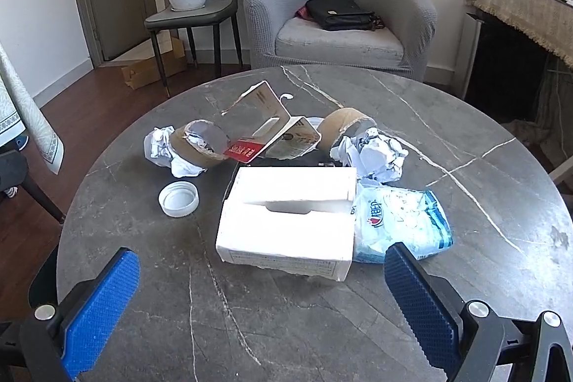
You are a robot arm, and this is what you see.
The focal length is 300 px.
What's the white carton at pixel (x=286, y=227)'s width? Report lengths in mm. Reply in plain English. 75 mm wide.
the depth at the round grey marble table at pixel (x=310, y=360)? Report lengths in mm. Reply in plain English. Depth: 137 mm.
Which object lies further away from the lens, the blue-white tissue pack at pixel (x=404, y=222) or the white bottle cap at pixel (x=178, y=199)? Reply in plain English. The white bottle cap is deeper.
